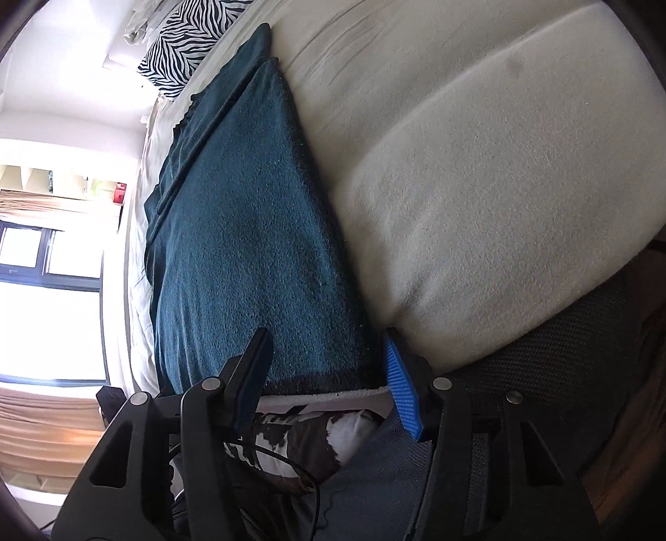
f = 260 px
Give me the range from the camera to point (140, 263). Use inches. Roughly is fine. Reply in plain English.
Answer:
The z-distance from the camera to point (140, 263) is 21 in.
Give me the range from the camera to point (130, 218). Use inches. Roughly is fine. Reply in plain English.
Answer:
The z-distance from the camera to point (130, 218) is 54 in.
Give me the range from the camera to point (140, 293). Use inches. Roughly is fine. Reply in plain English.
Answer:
The z-distance from the camera to point (140, 293) is 20 in.
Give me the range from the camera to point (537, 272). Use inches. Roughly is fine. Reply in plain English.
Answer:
The z-distance from the camera to point (537, 272) is 3 in.
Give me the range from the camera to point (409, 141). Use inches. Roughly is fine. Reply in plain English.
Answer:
The z-distance from the camera to point (409, 141) is 5 in.
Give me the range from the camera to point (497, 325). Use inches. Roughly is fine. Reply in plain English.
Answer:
The z-distance from the camera to point (497, 325) is 3 in.
